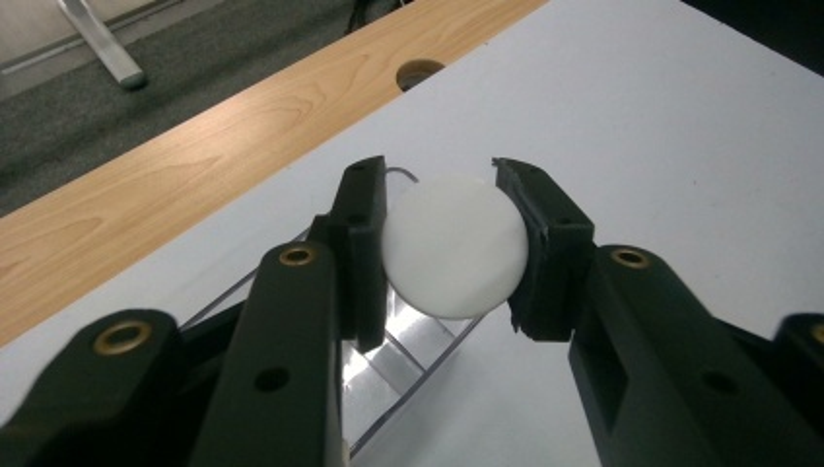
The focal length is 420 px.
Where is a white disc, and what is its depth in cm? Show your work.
Pixel: (455, 248)
Endpoints: (455, 178), (455, 318)
Span in pixels = 318 - 178 = 140 px
Actual span ≈ 3.1 cm
Depth = focal length · actual span / span in pixels = 420 · 3.1 / 140 = 9.3 cm
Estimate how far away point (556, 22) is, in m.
0.37
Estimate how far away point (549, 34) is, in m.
0.36
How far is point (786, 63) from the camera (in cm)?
37.0
